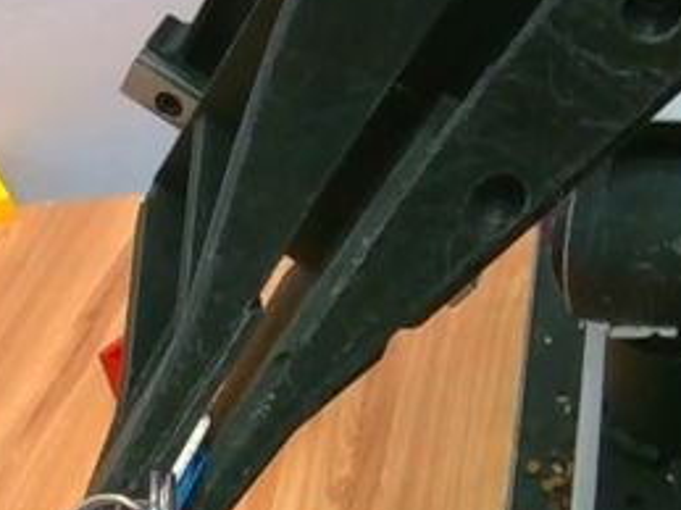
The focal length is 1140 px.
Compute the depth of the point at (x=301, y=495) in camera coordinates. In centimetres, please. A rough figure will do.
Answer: 52
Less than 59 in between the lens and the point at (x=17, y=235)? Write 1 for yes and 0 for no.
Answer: 1
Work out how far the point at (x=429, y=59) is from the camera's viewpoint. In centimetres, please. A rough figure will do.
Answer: 17
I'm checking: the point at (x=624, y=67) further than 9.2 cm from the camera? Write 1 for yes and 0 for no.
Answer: 1
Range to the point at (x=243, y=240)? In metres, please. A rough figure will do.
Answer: 0.17
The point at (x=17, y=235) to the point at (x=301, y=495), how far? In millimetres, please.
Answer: 369
